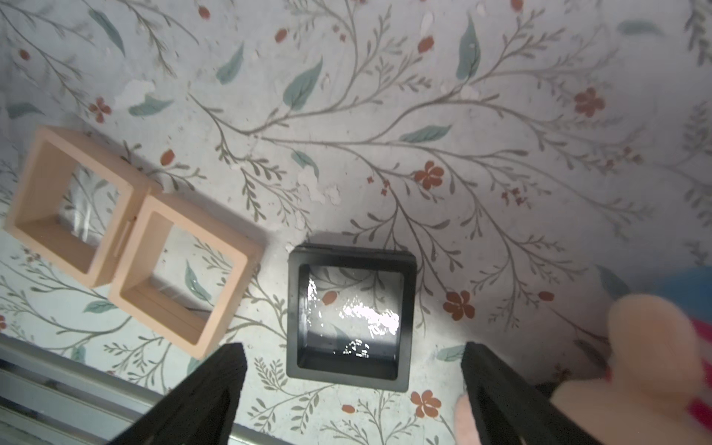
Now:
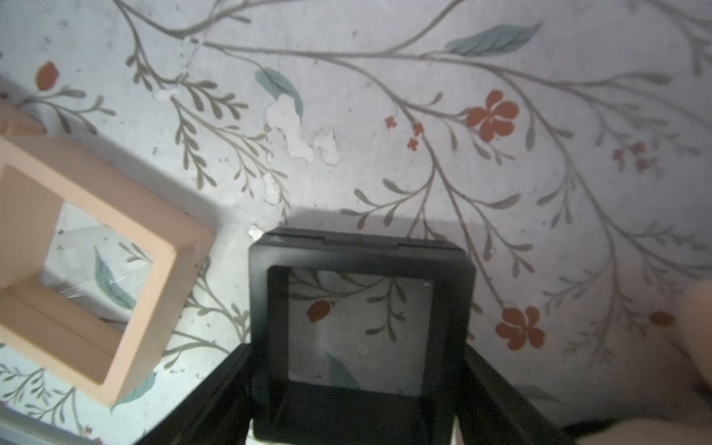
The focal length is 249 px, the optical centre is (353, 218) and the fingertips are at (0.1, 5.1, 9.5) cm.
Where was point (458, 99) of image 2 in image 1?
[409, 166]
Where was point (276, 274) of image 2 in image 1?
[302, 271]
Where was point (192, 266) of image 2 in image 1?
[251, 269]
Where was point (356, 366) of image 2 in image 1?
[354, 335]
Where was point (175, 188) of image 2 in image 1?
[241, 221]
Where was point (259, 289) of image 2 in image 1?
[293, 279]
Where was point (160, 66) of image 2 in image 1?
[235, 151]
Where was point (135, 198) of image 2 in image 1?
[220, 228]
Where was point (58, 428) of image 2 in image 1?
[148, 390]
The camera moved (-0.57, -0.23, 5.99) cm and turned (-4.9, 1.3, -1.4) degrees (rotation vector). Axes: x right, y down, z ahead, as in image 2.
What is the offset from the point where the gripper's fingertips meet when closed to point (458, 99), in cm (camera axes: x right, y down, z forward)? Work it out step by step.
In image 1: (409, 166)
Lens distortion: small
With the camera's turn undone = (409, 166) rotated by (4.9, -1.3, 1.4) degrees = (406, 145)
Parallax in x = 406 - 458 = -52 px
Pixels from centre = 406 - 353 = 53 px
Depth = (focal length * move right - pixels from centre * move ahead) / parallax = (249 * (-0.57) - 53 * 5.99) / (-52) = (-141.93 - 317.47) / (-52) = -459.4 / (-52) = 8.8 cm
Right of the camera ≈ 3.8 cm
Down from the camera ≈ -3.9 cm
Offset = (right, down, depth) - fingertips = (3.8, -3.9, 8.8) - (0.1, 5.1, 9.5) = (3.7, -9.0, -0.7) cm
If I closed now, would that point be between the fingertips? no
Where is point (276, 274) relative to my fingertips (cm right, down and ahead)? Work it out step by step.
In image 1: (302, 271)
Lens distortion: small
With the camera's turn undone = (302, 271) rotated by (4.9, -1.3, 1.4) degrees = (296, 248)
Parallax in y = 248 - 274 = -26 px
Pixels from centre = 248 - 218 = 30 px
Depth = (focal length * move down - pixels from centre * move ahead) / parallax = (249 * (-0.23) - 30 * 5.99) / (-26) = (-57.27 - 179.7) / (-26) = -236.97 / (-26) = 9.1 cm
Right of the camera ≈ -2.8 cm
Down from the camera ≈ 1.9 cm
Offset = (right, down, depth) - fingertips = (-2.8, 1.9, 9.1) - (0.1, 5.1, 9.5) = (-2.9, -3.2, -0.4) cm
If I closed now, would that point be between the fingertips? no
